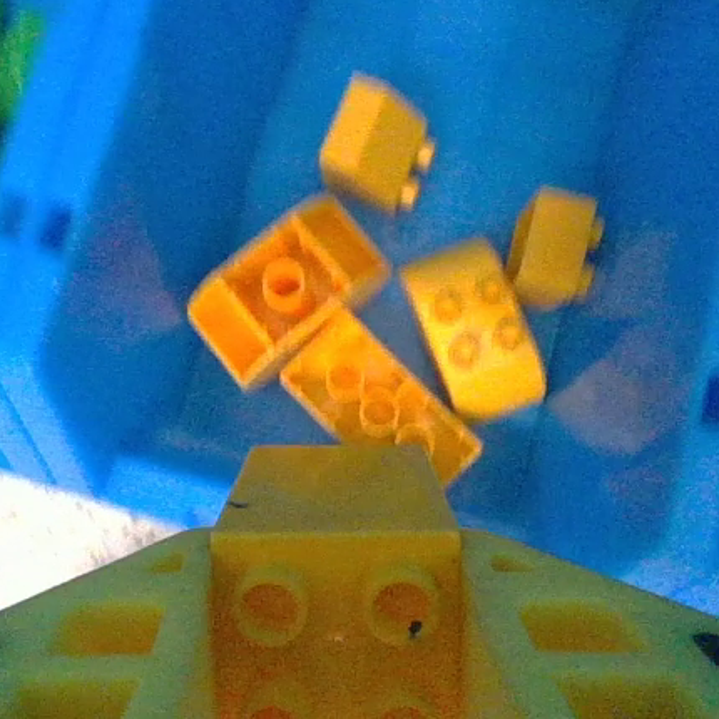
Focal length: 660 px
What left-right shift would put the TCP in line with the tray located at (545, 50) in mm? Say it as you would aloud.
Right: eighty-one millimetres.
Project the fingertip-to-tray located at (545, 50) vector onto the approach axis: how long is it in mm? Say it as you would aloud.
Two hundred three millimetres.
